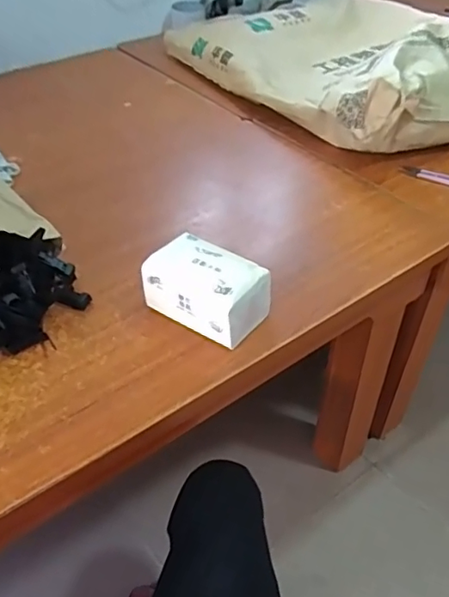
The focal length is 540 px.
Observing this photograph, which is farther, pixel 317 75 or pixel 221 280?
pixel 317 75

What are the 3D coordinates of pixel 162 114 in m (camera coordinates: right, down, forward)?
(-0.120, -0.351, 1.135)

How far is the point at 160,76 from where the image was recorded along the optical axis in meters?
1.239

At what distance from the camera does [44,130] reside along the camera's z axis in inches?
42.51

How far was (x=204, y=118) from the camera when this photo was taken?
1.111 m

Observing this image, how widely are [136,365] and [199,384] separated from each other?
81mm

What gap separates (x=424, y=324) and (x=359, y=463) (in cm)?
36.5

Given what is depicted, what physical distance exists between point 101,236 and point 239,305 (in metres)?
0.312

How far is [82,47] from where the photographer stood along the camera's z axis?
1.326 m

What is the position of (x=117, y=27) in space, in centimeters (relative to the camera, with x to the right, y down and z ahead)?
(-23.7, -59.6, 133.9)

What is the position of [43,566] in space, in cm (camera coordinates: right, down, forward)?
(-33.0, 49.0, 93.6)

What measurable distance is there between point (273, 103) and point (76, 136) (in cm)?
37.0

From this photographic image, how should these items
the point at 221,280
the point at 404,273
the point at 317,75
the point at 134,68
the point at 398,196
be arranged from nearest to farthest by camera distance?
the point at 221,280, the point at 404,273, the point at 398,196, the point at 317,75, the point at 134,68

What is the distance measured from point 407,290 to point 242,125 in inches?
18.40

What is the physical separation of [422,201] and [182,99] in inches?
21.82

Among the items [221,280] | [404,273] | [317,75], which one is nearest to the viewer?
[221,280]

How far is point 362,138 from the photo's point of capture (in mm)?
910

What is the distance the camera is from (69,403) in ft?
1.910

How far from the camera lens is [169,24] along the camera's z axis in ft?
4.540

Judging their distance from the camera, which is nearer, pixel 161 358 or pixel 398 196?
pixel 161 358

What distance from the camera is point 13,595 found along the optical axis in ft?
2.950

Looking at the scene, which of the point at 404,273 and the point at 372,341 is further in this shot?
the point at 372,341

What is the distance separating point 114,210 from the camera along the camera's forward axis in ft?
2.927
